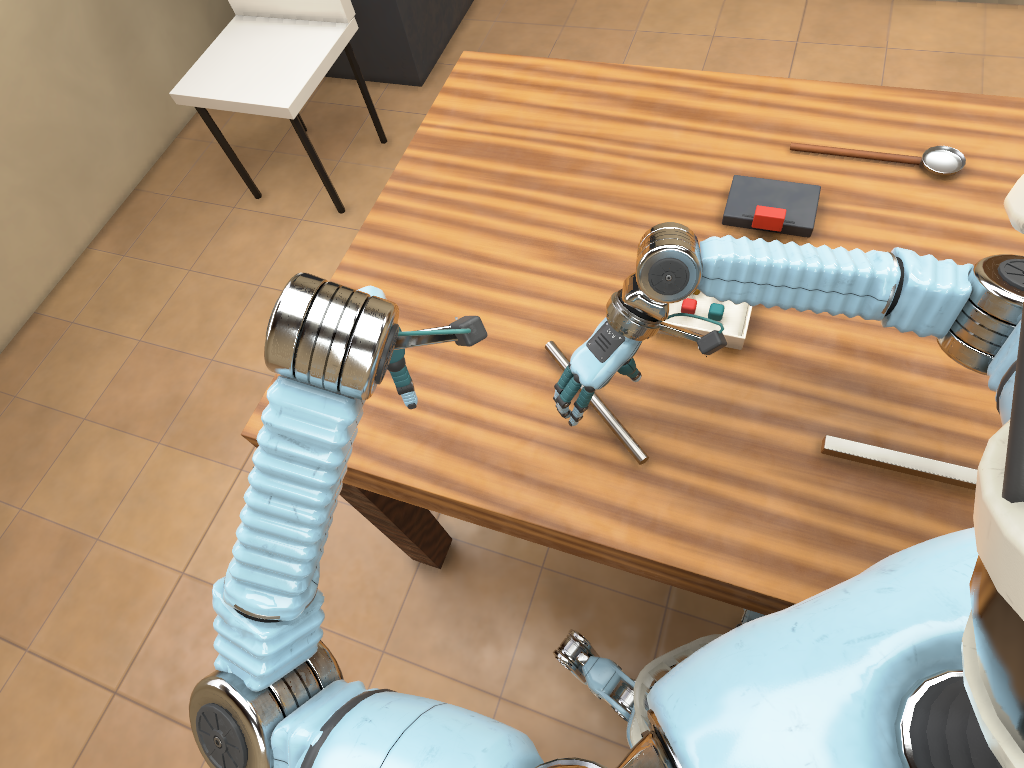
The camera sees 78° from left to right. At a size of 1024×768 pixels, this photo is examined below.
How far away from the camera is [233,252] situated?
7.324 feet

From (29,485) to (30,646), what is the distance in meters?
0.484

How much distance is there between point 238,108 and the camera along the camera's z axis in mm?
1905

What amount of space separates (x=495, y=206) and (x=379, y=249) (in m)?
0.209

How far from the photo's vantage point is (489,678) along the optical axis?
4.731 ft

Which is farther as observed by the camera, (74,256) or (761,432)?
(74,256)

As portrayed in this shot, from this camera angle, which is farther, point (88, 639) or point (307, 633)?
point (88, 639)

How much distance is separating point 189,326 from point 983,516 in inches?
89.28

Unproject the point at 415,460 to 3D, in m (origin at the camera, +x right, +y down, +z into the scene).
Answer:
(-0.132, 0.104, 0.868)

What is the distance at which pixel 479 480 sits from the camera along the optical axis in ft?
2.756

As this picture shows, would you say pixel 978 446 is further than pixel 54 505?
No

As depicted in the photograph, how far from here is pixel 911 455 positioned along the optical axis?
2.485ft

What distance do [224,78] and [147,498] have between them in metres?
1.278

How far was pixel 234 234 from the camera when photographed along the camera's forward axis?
227.6 cm

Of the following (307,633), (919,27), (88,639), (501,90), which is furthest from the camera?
(919,27)

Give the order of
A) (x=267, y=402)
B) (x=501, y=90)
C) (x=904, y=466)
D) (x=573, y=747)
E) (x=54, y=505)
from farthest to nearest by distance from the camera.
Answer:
1. (x=54, y=505)
2. (x=573, y=747)
3. (x=501, y=90)
4. (x=267, y=402)
5. (x=904, y=466)

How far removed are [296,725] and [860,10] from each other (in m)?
2.916

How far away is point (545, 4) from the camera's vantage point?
268.9 cm

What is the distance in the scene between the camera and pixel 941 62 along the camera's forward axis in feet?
7.168

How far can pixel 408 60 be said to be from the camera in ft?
8.023

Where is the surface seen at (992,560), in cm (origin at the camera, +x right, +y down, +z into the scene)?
(13.1, 4.8, 17.3)

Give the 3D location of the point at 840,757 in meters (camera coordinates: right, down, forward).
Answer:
(0.163, 0.185, 0.316)

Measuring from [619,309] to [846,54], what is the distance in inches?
86.66
